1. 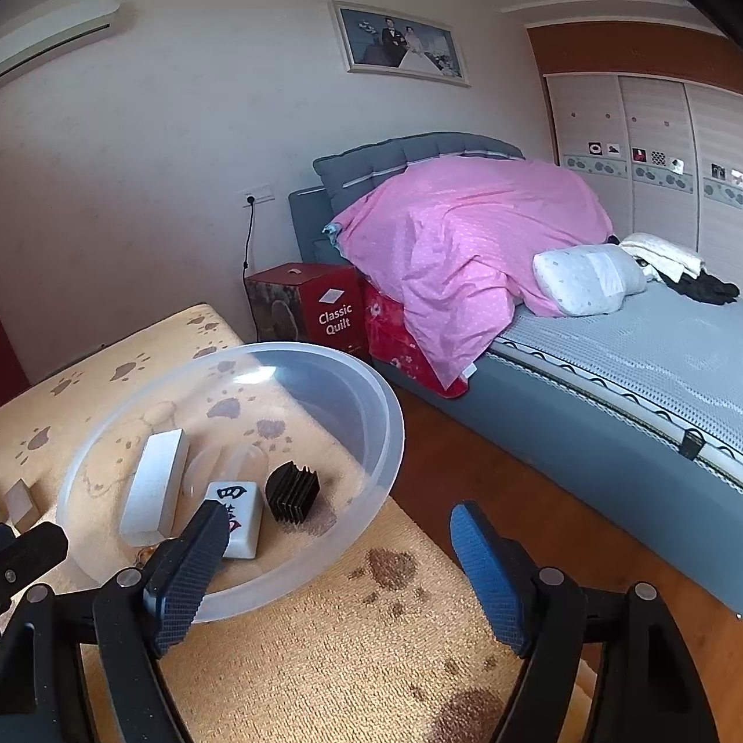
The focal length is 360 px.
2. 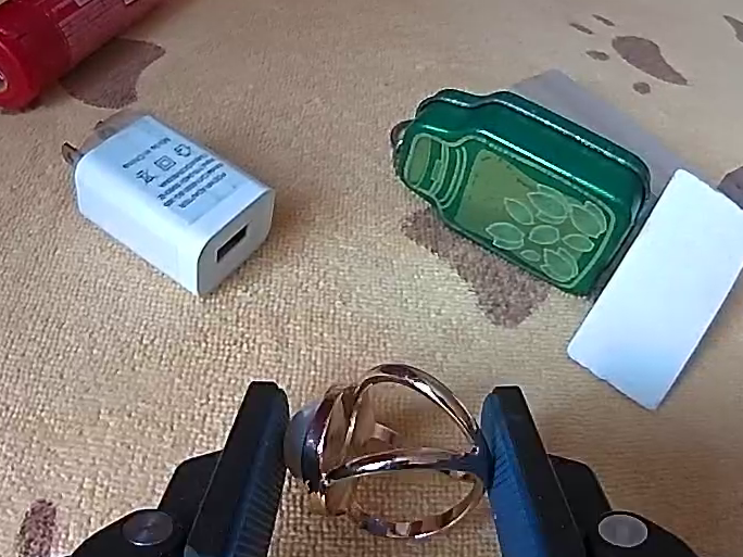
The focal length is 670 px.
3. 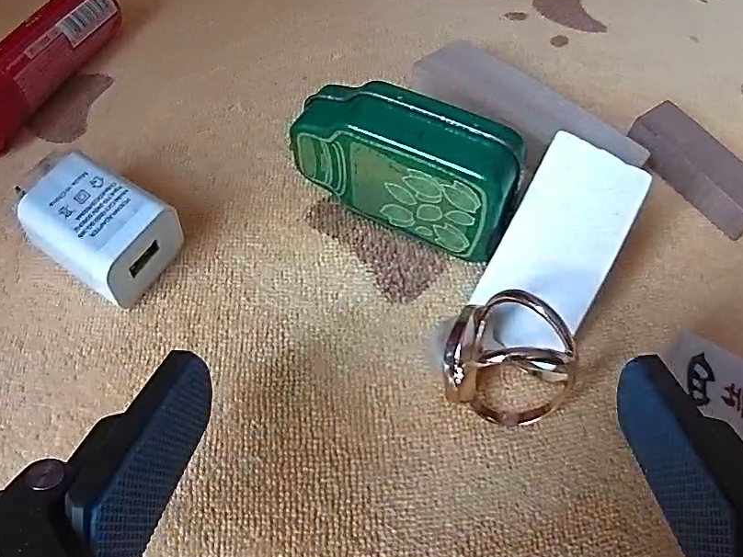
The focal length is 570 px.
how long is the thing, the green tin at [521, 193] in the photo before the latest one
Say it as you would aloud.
Three inches.
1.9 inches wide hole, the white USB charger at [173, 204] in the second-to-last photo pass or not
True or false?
True.
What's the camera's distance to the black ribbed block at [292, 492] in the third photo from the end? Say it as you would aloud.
Seven inches.
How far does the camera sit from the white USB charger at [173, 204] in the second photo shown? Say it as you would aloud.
Six inches.
